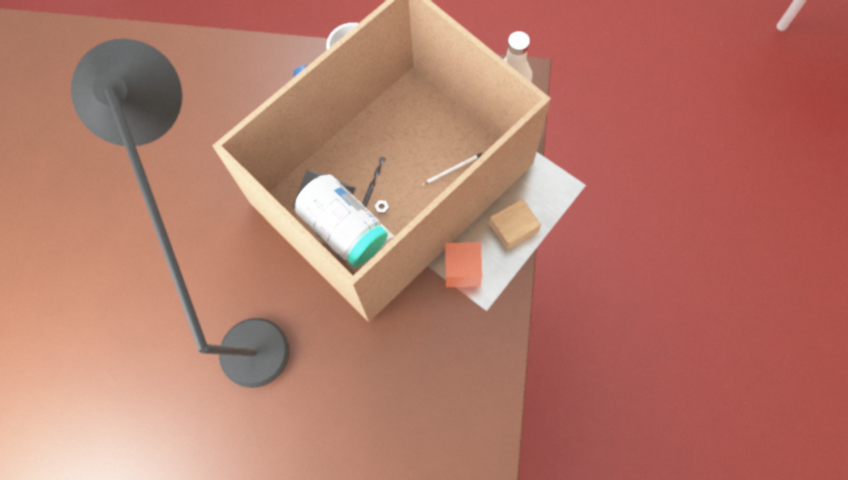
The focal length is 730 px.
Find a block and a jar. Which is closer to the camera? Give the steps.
Block: pixel (515, 224), depth ≈ 120.1 cm
Jar: pixel (341, 220), depth ≈ 100.7 cm
Depths: 100.7 < 120.1
Closer: jar
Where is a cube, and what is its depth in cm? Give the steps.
Position in the image: (463, 264)
Endpoints: (464, 243), (464, 286)
Span in the image = 286 - 243 = 43 px
Physical span ≈ 7.0 cm
Depth = focal length × physical span / span in the image = 730 × 7.0 / 43 = 118.8 cm
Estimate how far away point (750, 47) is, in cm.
214.4
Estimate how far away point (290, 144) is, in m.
1.207
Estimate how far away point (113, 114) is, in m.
0.876
